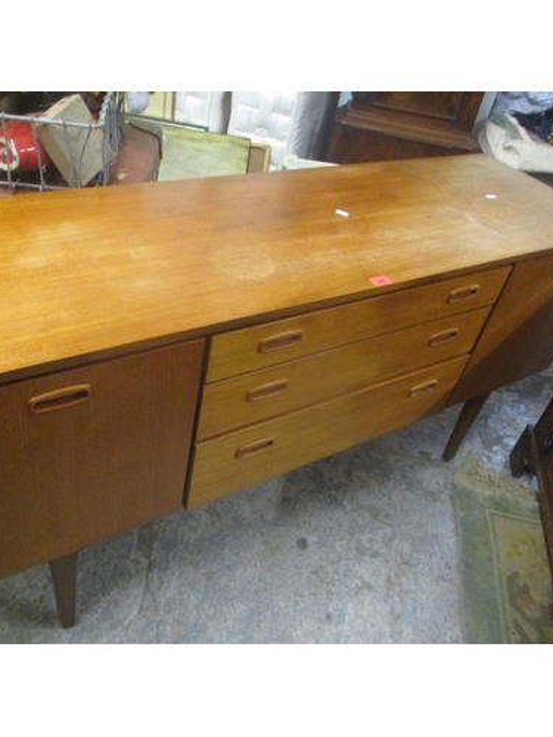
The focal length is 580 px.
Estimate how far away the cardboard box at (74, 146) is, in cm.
128.8
